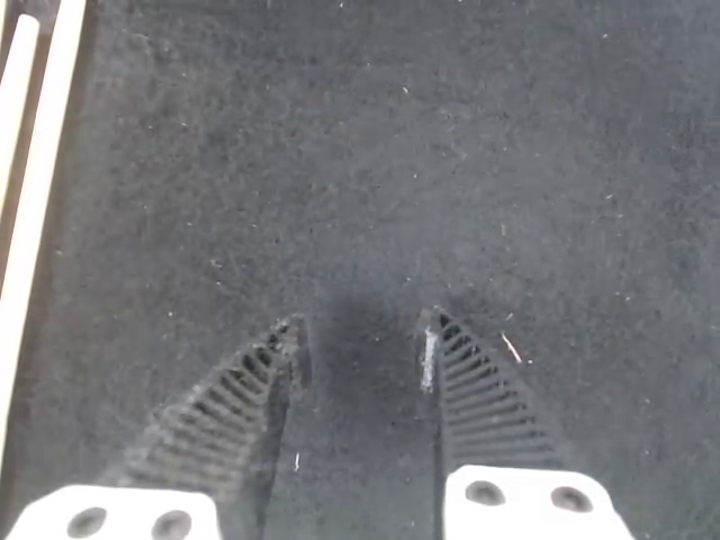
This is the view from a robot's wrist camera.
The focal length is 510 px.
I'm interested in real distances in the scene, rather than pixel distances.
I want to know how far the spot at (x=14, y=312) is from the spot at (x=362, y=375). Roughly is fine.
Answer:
Roughly 9 cm.
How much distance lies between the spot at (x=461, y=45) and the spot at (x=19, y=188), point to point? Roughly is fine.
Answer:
Roughly 13 cm.
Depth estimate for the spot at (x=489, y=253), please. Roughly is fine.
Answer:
Roughly 14 cm.
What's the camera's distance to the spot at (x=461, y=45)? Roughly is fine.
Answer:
Roughly 14 cm.
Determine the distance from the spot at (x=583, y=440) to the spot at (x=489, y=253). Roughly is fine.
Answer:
Roughly 6 cm.
